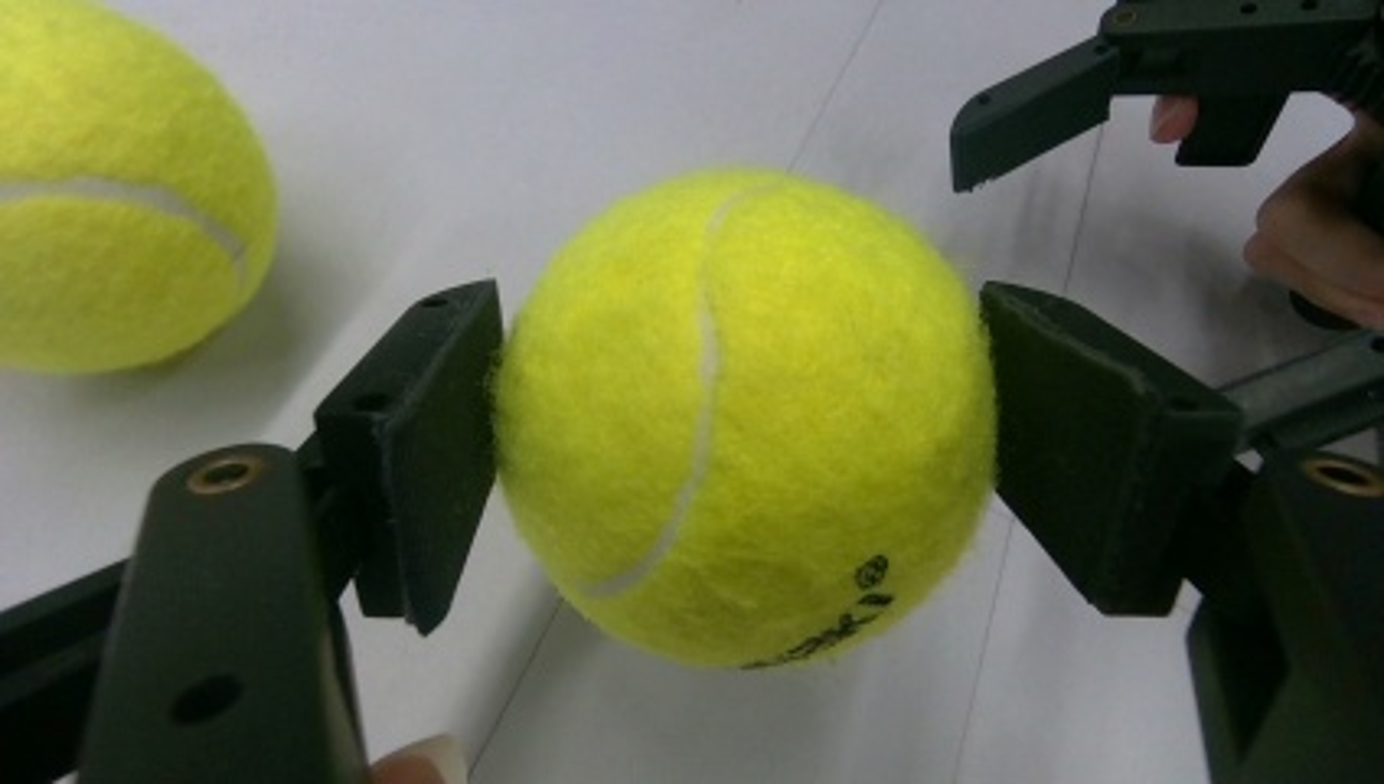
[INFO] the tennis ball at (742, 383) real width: 2.6 in
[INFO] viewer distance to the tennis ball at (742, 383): 3.0 in
